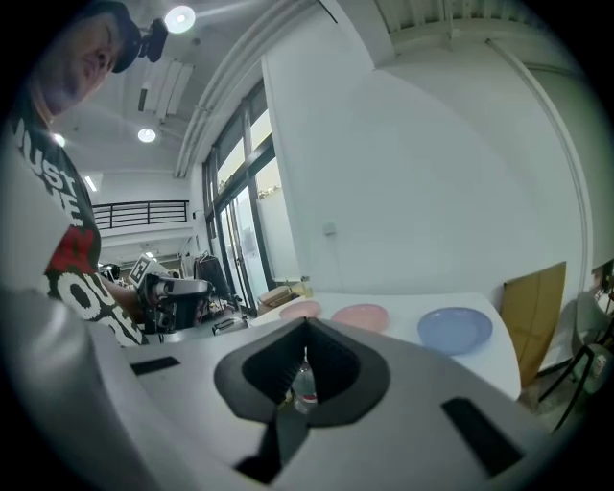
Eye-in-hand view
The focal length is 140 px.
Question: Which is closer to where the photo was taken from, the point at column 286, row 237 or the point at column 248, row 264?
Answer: point at column 286, row 237

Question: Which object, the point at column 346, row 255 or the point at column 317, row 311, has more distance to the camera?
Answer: point at column 346, row 255

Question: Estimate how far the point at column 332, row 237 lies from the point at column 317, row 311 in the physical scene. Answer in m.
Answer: 0.545

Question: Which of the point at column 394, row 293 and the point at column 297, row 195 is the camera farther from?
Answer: point at column 297, row 195

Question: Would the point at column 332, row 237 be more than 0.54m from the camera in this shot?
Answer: yep

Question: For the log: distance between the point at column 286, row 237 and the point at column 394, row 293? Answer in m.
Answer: 1.360

